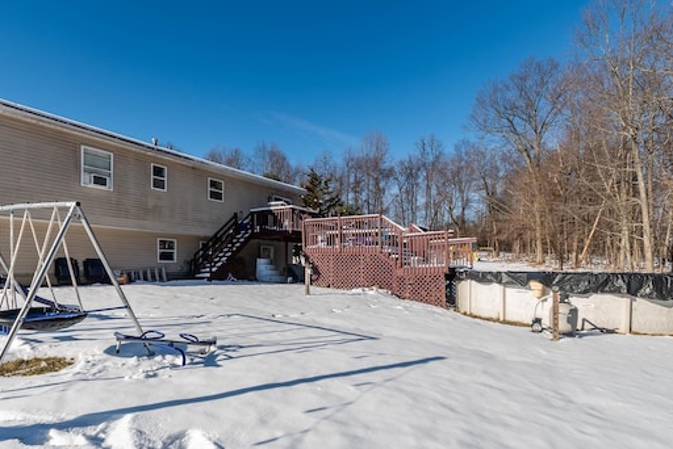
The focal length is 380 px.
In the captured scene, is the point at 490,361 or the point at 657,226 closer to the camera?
the point at 490,361

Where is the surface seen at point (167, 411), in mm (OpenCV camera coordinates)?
(-1441, 1597, 3091)

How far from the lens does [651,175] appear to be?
1730cm

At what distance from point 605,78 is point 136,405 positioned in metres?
21.7

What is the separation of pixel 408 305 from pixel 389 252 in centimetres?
232

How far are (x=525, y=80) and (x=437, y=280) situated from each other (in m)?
26.2

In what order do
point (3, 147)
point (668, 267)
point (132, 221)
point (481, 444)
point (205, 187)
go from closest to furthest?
point (481, 444) → point (3, 147) → point (132, 221) → point (205, 187) → point (668, 267)

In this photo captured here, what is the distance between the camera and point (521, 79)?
31560 millimetres

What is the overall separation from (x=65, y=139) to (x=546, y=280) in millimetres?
14625

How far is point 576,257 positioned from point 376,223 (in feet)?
64.1

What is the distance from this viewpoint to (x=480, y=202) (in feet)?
144

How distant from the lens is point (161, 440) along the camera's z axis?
2.66 meters

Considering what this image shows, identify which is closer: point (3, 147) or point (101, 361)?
point (101, 361)

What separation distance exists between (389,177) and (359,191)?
3.74m

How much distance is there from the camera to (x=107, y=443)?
2.55 m

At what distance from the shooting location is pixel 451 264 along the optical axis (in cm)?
1266

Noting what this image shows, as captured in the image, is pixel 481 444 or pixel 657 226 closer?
pixel 481 444

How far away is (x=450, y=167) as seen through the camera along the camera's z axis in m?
43.9

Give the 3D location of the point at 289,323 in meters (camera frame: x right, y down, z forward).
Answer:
(-0.93, 1.95, 7.36)

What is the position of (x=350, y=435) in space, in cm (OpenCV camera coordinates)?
(11, 172, 304)

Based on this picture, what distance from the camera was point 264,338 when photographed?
5.94m

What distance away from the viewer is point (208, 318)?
282 inches

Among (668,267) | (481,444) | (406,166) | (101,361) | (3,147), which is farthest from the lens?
(406,166)
